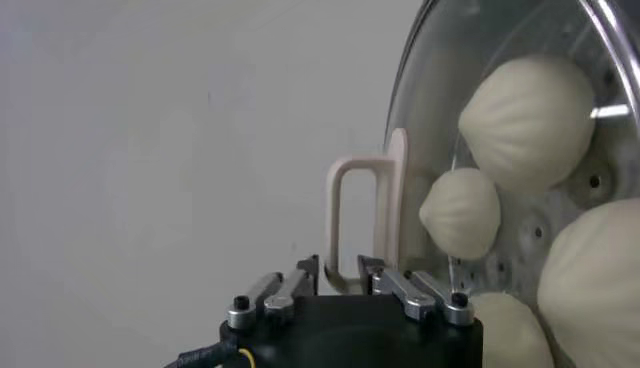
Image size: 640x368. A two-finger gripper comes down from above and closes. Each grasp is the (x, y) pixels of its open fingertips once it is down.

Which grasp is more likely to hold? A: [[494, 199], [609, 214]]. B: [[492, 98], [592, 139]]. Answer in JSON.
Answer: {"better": "B", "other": "slips"}

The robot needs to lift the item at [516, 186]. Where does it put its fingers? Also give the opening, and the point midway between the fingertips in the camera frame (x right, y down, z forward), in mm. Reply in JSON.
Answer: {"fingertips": [[527, 49], [528, 202]], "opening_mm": 87, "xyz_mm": [117, -35, 186]}

